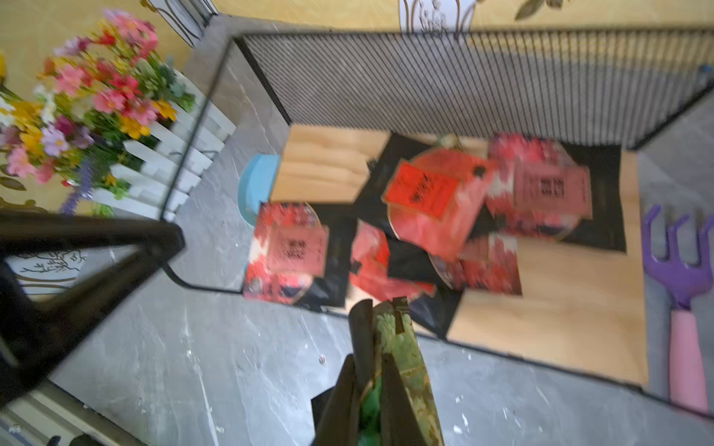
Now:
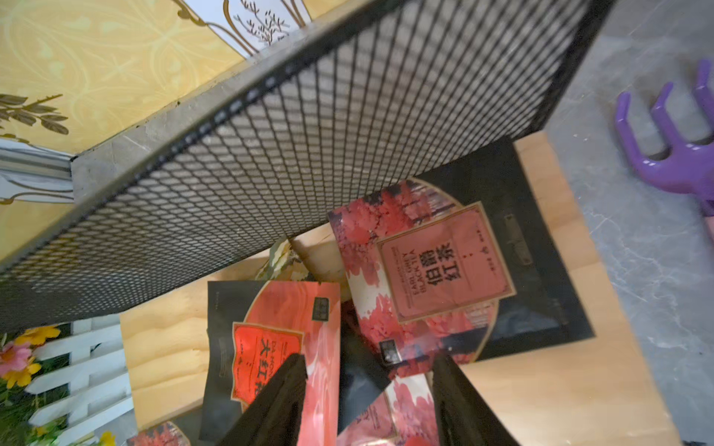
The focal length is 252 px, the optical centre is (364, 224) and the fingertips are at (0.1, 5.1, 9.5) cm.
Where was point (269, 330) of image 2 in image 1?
[432, 170]
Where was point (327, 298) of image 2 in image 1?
[484, 167]
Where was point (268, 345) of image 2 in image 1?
[430, 178]
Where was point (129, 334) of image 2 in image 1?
[297, 139]
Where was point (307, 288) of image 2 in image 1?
[471, 158]
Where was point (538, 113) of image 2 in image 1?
[639, 142]
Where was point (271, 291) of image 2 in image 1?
[440, 153]
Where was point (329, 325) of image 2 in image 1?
[482, 180]
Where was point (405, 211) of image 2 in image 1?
[544, 153]
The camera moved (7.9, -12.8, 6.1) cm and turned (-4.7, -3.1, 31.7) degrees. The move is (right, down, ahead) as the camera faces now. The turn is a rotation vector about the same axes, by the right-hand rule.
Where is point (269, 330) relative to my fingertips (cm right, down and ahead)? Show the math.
In image 1: (432, 170)
Lens distortion: small
Without the rotation = (432, 170) rotated by (4.7, 3.1, -31.7) degrees = (402, 115)
Disparity in y = 115 - 330 = -215 px
Pixels from centre = 115 - 224 = -109 px
Depth = (focal length * move down - pixels from centre * move ahead) / disparity = (252 * (-12.8) - (-109) * 6.1) / (-215) = (-3225.6 - (-664.9)) / (-215) = -2560.7 / (-215) = 11.9 cm
Right of the camera: about -4.5 cm
Down from the camera: about 4.7 cm
From the fingertips = (right, down, depth) - fingertips = (-4.5, 4.7, 11.9) - (0.1, 5.1, 9.5) = (-4.6, -0.4, 2.4) cm
Would closing now pinch that exact spot? no
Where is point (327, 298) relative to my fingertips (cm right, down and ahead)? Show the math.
In image 1: (484, 167)
Lens distortion: small
Without the rotation = (484, 167) rotated by (4.7, 3.1, -31.7) degrees = (448, 82)
Disparity in y = 82 - 298 = -216 px
Pixels from centre = 82 - 224 = -142 px
Depth = (focal length * move down - pixels from centre * move ahead) / disparity = (252 * (-12.8) - (-142) * 6.1) / (-216) = (-3225.6 - (-866.2)) / (-216) = -2359.4 / (-216) = 10.9 cm
Right of the camera: about -1.6 cm
Down from the camera: about 3.0 cm
From the fingertips = (right, down, depth) - fingertips = (-1.6, 3.0, 10.9) - (0.1, 5.1, 9.5) = (-1.7, -2.1, 1.4) cm
Would closing now pinch that exact spot? no
